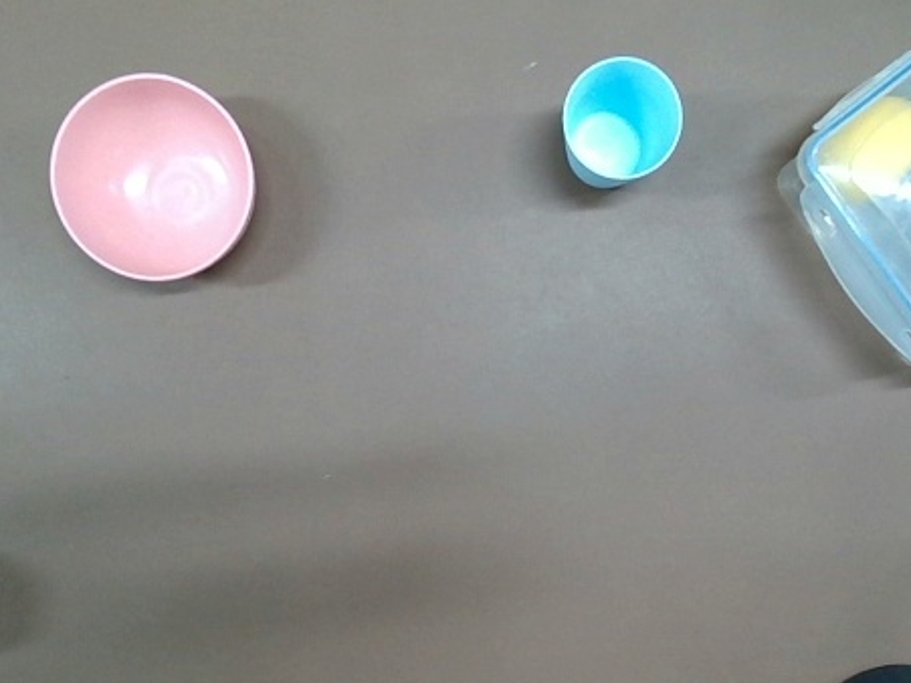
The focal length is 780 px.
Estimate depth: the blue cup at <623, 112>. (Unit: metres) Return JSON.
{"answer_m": 0.554}
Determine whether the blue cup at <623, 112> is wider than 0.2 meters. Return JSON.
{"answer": false}
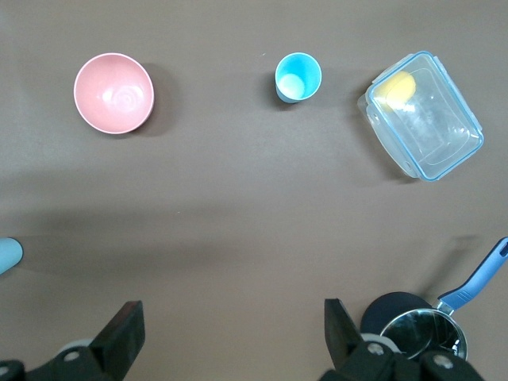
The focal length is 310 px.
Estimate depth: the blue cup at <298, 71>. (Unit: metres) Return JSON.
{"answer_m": 0.554}
